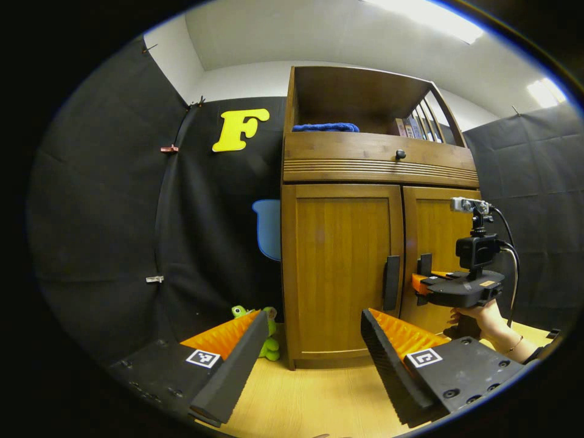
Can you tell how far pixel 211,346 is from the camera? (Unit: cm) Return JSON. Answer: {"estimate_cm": 8.5}
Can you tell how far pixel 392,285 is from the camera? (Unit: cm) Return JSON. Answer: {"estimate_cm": 36.4}
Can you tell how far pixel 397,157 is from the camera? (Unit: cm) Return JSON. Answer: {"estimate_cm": 40.7}
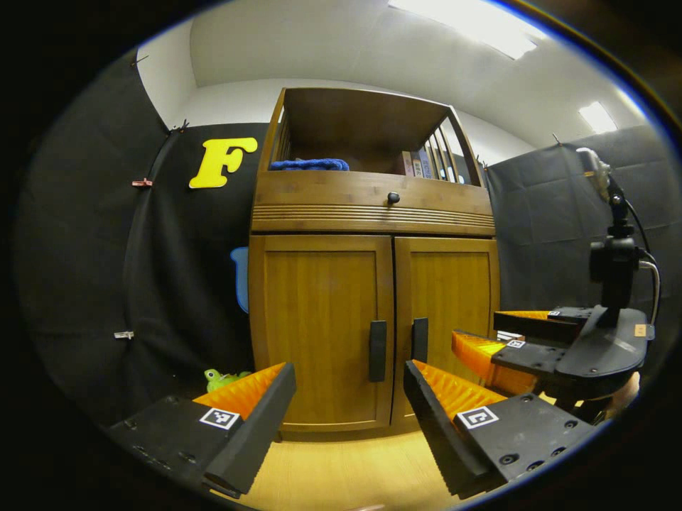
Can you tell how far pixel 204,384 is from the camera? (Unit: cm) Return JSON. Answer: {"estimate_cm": 70.2}
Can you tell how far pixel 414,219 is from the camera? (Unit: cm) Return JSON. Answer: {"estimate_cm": 46.3}
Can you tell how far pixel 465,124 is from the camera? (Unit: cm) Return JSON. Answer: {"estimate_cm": 164.9}
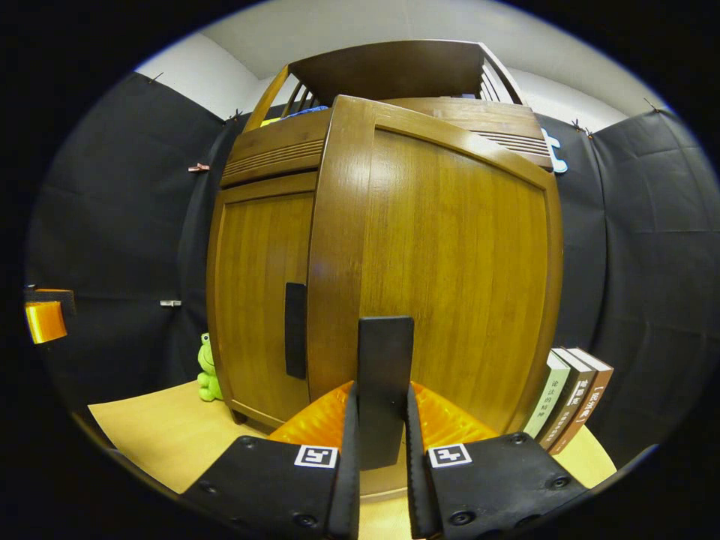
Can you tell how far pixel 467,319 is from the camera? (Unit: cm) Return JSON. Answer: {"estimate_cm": 16.2}
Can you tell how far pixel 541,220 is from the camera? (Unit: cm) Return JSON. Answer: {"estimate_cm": 18.3}
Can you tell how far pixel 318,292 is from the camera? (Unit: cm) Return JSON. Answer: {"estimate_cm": 13.6}
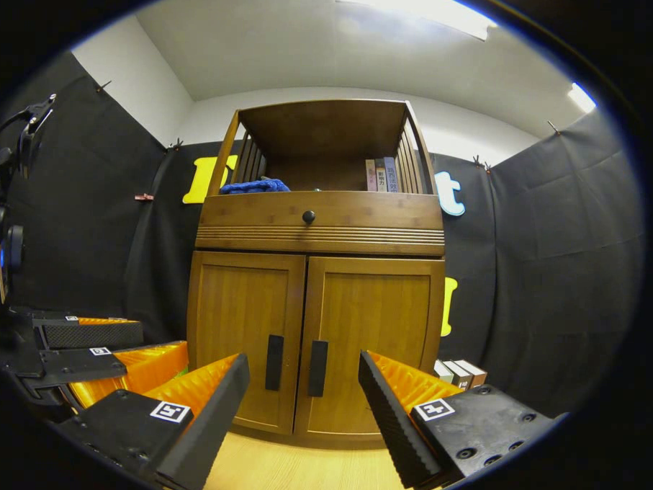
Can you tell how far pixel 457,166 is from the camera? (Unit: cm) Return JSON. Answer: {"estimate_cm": 109.7}
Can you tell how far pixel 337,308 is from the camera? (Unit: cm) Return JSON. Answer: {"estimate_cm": 42.7}
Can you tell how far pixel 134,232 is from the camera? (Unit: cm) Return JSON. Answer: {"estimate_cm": 82.7}
